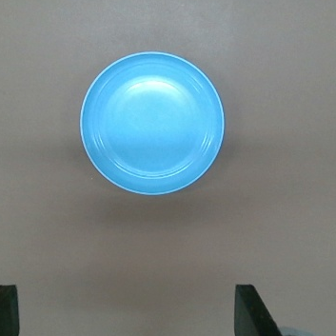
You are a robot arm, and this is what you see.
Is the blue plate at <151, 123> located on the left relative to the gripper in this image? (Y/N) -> N.
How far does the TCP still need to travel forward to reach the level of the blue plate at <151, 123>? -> 36.8 centimetres.
